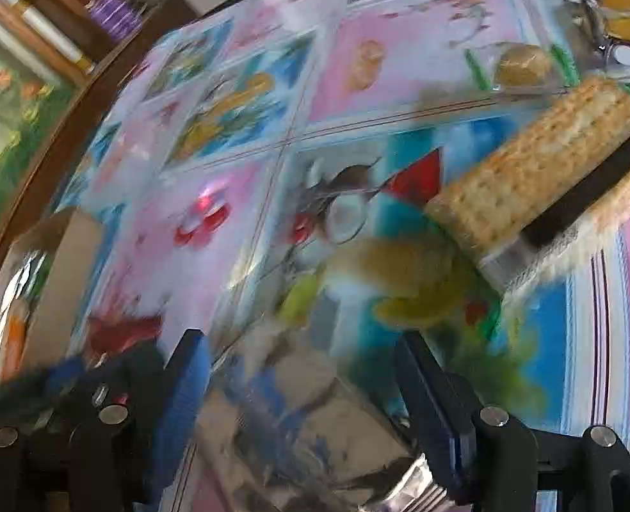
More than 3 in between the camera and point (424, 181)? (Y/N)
Y
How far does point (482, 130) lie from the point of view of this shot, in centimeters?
Approximately 15.4 cm
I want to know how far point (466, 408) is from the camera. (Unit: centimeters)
Approximately 8.1 cm
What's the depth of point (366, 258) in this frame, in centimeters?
Approximately 15.6 cm
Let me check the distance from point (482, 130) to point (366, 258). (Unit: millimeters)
Approximately 76 mm
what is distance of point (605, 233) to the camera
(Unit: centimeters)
Approximately 9.9 cm
